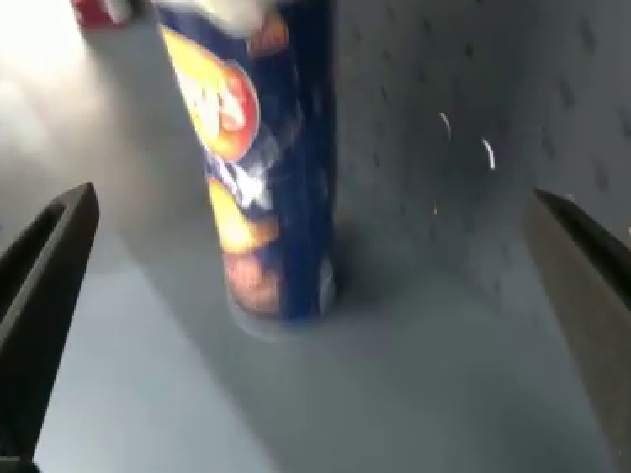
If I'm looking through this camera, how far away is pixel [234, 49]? The depth is 17.5 cm.
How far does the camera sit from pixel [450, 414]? The camera is 29.2 cm from pixel [450, 414].
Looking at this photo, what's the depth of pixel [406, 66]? That's 28.1 cm.
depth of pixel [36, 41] The depth is 54.9 cm.
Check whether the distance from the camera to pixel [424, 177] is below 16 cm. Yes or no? no
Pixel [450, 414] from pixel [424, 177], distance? My estimate is 12.8 cm.
